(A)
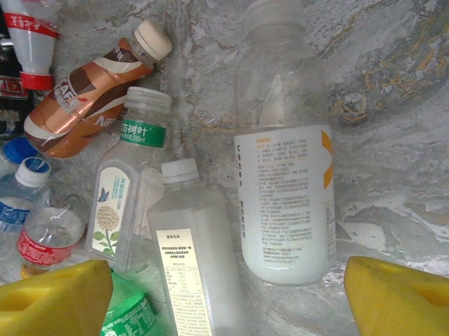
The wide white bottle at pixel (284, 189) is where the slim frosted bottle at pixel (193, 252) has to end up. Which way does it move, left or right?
right
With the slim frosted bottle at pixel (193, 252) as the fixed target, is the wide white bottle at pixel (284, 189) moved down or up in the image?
down
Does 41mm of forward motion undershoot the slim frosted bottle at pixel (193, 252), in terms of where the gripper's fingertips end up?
Yep.
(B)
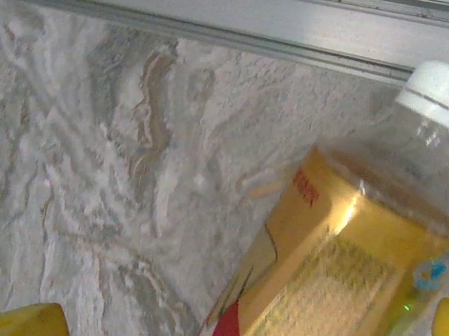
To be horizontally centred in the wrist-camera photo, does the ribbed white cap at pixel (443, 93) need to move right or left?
left
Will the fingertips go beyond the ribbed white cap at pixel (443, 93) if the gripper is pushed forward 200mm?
Yep.
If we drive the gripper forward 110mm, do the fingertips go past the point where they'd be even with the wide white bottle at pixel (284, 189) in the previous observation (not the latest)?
Yep.
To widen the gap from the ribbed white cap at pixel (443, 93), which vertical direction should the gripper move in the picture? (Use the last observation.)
down
